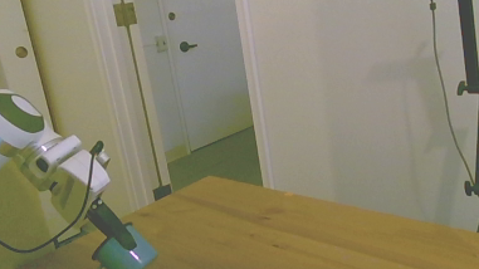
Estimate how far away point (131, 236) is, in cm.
85.3
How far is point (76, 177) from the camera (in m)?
0.774
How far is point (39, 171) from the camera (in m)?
0.807
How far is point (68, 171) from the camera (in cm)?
77.4
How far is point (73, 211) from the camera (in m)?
0.870
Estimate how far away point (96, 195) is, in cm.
84.4
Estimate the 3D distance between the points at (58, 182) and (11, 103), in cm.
15.4
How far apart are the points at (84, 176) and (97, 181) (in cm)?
2.0
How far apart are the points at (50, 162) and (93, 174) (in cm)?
6.8
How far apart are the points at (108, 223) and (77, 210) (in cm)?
6.6
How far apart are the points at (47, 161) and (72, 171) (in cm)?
4.5
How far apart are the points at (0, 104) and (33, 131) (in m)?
0.062
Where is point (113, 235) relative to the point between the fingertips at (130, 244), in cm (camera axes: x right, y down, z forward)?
-2.5, -1.8, -1.0
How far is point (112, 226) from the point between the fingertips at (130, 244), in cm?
4.5
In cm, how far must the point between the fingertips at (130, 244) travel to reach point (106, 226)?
5.1
